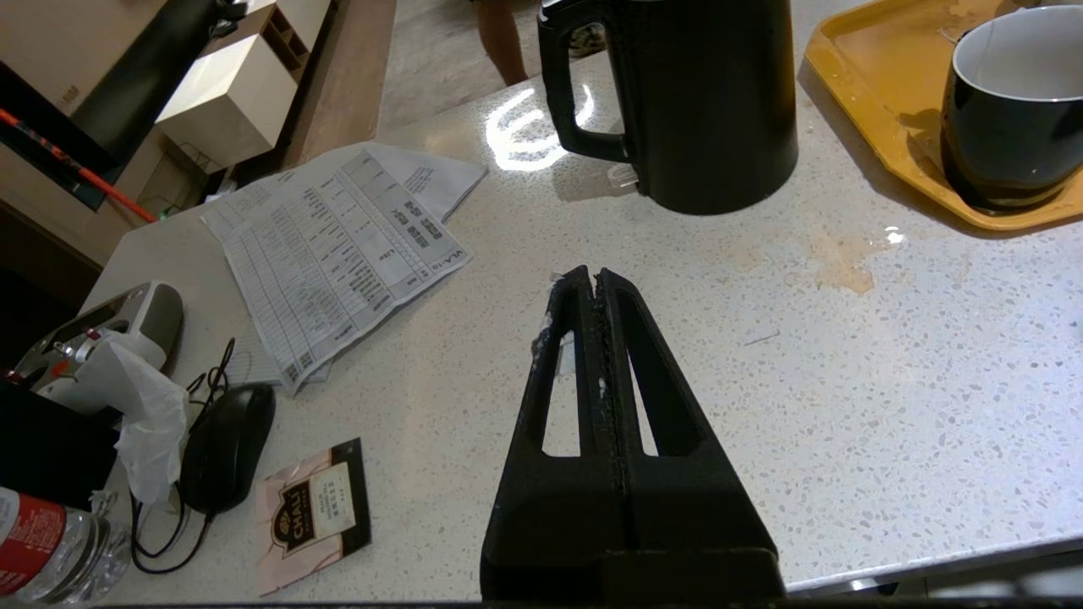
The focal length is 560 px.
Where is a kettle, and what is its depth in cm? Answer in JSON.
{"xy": [701, 101], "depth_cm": 38.8}
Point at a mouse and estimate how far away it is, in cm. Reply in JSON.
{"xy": [227, 447], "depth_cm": 45.7}
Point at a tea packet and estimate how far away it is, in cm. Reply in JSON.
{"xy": [312, 511], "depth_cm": 42.1}
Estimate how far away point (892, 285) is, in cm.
37.1
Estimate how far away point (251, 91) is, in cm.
232.5
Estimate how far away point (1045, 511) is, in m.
0.277
